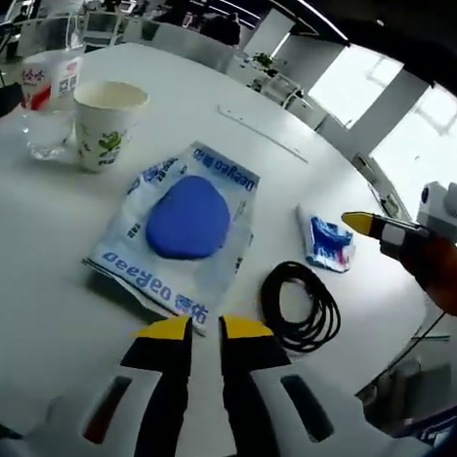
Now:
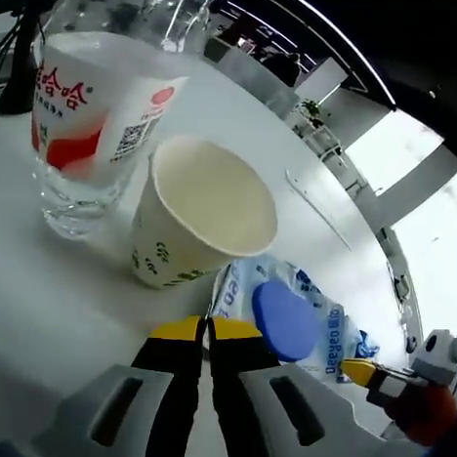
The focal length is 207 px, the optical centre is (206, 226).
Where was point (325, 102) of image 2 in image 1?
[279, 52]
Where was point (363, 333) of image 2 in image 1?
[334, 225]
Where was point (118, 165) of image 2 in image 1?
[62, 100]
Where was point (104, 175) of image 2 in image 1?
[57, 106]
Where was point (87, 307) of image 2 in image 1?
[55, 189]
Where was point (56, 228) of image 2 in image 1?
[38, 157]
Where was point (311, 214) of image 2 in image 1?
[249, 132]
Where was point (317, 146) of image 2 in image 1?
[277, 95]
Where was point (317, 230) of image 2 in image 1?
[256, 143]
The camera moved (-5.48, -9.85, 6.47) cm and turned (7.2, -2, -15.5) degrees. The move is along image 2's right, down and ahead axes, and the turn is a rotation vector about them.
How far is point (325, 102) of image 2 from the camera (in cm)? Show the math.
In image 1: (279, 52)
Lens distortion: too large to triangulate
Depth ≈ 457.7 cm
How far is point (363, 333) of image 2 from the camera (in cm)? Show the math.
In image 1: (334, 225)
Lens distortion: too large to triangulate
Depth ≈ 27.2 cm
